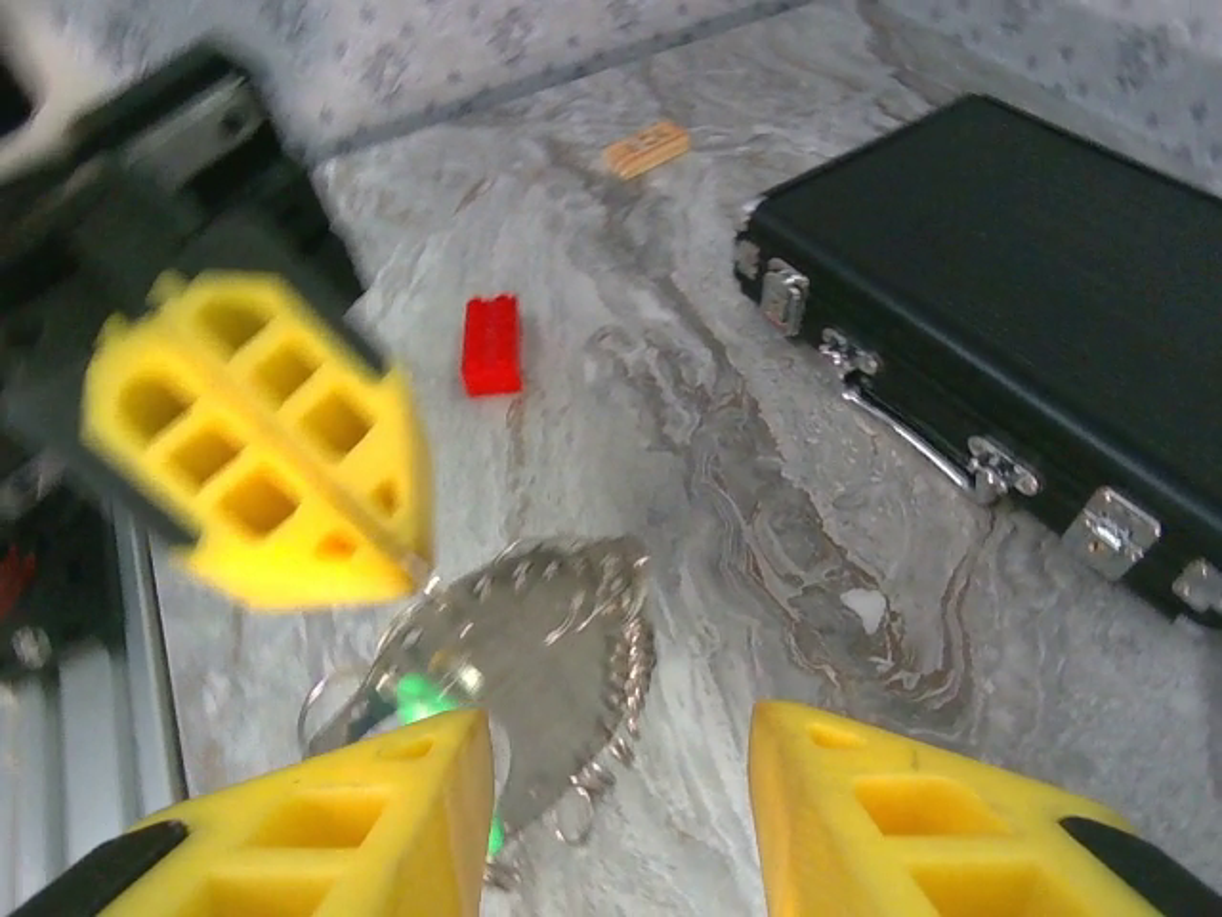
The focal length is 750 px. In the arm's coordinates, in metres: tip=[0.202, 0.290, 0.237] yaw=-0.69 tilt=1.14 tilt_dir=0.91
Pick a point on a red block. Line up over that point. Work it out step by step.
Red block: at (493, 329)
Going straight down, the gripper lands: below the image
Gap right in the image ~ -0.082 m
Gap up in the image ~ 0.306 m
Image right, in the arm's axes = (cos(yaw), sin(yaw)) = (cos(-0.69), sin(-0.69)) = (0.771, -0.637)
Image up, in the arm's axes = (-sin(yaw), cos(yaw)) = (0.637, 0.771)
Move = gap right * image right + gap up * image up = -0.082 * (0.771, -0.637) + 0.306 * (0.637, 0.771) = (0.132, 0.288) m
Goal = tip + move = (0.202, 0.290) + (0.132, 0.288) = (0.334, 0.578) m
Length of the move = sqrt(0.132**2 + 0.288**2) = 0.317 m
Already lined up (within 0.02 m)? 0.317 >= 0.02, so no
